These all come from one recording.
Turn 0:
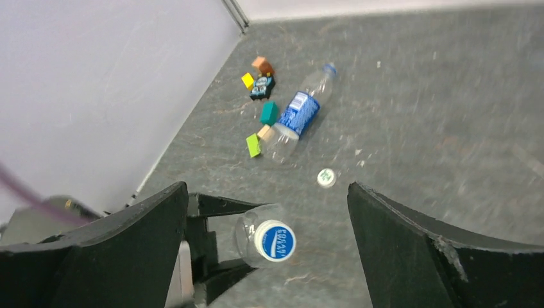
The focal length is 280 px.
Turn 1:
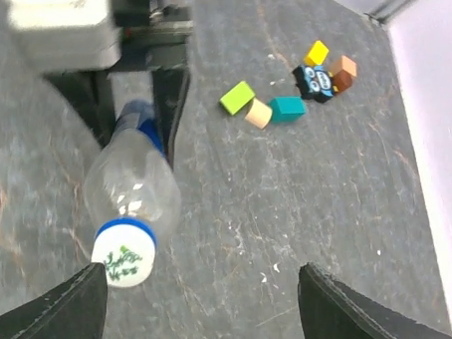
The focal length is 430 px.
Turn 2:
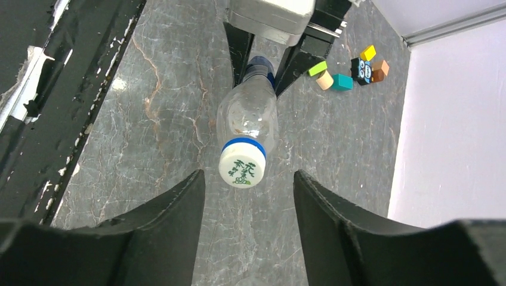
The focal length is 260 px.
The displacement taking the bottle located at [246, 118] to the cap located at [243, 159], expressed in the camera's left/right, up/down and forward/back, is 0.1 in left, 1.1 in down and 1.2 in back.
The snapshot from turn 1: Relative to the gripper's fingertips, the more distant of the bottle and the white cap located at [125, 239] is the bottle.
